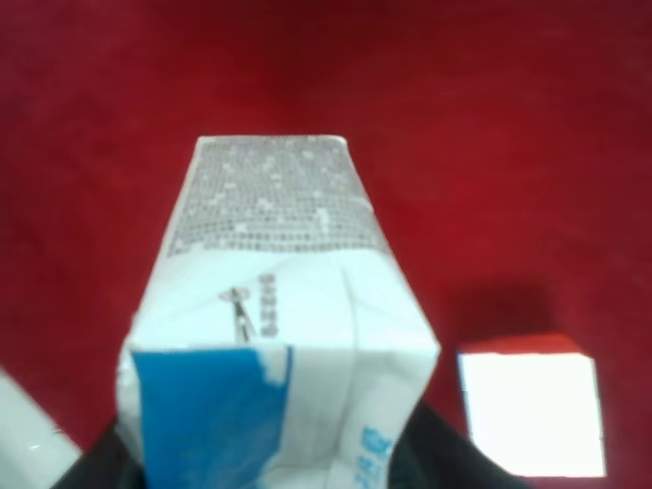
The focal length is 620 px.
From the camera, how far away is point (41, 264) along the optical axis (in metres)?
0.379

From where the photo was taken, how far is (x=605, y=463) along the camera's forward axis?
344 millimetres

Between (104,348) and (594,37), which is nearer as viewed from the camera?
(594,37)

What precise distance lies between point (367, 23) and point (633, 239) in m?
0.190

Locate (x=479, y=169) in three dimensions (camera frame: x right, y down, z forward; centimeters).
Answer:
(8.2, -4.9, 35.1)

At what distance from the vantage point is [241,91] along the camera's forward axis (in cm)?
35.9

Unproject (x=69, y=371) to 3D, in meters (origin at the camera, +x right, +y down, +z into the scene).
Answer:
(-0.160, 0.069, 0.383)

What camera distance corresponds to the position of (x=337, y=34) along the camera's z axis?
361 millimetres

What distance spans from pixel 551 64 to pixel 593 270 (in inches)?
4.50

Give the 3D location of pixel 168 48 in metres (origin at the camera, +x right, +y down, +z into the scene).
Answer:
(-0.093, -0.119, 0.359)

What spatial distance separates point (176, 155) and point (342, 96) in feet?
0.334

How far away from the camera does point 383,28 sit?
14.07 inches

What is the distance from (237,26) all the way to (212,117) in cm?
5.3

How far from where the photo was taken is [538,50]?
1.128ft

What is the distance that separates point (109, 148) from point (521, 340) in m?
0.260

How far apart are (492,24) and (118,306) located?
26.8cm

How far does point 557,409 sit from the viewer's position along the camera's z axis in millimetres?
294

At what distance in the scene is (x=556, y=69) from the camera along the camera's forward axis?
34.3 cm

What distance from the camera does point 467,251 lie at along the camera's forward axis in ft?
1.161
